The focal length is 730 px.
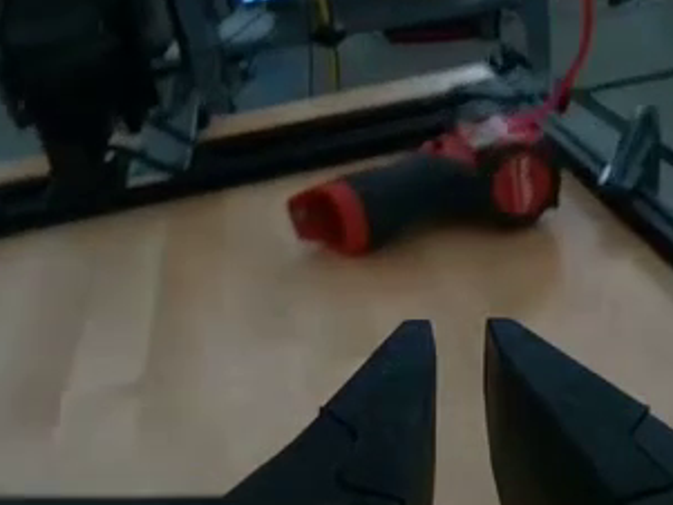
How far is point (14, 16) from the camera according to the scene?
0.512 metres

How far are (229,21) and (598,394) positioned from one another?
3003mm

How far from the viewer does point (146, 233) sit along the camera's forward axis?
0.551 m

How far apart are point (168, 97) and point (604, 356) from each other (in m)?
0.526

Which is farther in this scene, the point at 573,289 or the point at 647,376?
the point at 573,289

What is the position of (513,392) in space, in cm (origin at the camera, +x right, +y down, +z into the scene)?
(2.1, 1.6, 8.4)

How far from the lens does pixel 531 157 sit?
439mm

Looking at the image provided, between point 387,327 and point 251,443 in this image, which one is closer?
point 251,443

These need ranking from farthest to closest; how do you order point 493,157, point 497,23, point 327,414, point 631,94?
point 497,23 → point 631,94 → point 493,157 → point 327,414

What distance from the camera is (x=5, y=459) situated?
0.366m

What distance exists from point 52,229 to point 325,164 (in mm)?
221

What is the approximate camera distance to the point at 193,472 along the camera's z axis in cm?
33.5

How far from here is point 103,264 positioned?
0.521m

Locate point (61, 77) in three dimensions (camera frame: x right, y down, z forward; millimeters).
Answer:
(-196, -126, 531)

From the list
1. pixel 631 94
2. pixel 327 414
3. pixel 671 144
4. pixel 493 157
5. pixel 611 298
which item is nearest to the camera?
pixel 327 414

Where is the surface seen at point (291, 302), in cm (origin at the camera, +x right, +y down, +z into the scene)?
(-2.6, 3.0, 43.8)

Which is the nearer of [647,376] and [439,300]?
[647,376]

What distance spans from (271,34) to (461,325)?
2407 mm

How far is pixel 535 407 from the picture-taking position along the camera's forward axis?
7.7 centimetres

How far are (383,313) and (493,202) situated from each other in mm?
104

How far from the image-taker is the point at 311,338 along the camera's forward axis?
404 mm

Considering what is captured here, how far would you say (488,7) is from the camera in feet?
9.200

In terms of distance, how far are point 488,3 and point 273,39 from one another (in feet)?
2.873
